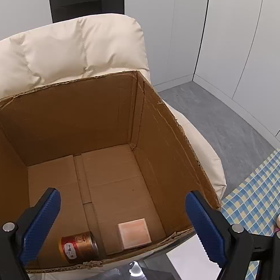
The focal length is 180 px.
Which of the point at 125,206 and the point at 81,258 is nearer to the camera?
the point at 81,258

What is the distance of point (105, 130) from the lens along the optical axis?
402mm

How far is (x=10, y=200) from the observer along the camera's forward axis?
249mm

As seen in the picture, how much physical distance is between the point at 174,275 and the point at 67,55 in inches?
22.79

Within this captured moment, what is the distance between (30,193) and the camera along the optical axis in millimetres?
349

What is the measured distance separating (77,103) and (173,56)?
1.114 meters

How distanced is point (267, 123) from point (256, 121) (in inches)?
3.63

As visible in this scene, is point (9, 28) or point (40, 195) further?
point (9, 28)

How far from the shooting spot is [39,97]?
270 millimetres

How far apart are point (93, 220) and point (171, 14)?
118.4 cm

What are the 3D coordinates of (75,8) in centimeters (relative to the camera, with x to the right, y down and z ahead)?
(-26.9, -60.3, 58.9)

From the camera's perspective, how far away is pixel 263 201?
0.343 meters

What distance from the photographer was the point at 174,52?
1171 mm

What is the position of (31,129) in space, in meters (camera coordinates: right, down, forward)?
(-0.222, -0.022, 0.311)

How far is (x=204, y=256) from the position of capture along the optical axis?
26.8cm

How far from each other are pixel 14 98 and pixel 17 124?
6.2 cm

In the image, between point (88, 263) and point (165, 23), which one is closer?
point (88, 263)

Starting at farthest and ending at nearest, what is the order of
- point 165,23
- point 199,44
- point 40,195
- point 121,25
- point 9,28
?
point 199,44
point 165,23
point 9,28
point 121,25
point 40,195

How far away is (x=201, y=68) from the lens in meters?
1.396

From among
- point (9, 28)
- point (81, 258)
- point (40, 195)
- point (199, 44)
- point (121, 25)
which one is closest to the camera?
point (81, 258)

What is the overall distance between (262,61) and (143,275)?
1410mm

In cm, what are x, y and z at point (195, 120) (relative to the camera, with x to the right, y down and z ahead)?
(39.0, -13.7, 119.6)

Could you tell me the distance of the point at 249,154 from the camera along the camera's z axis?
102.9cm
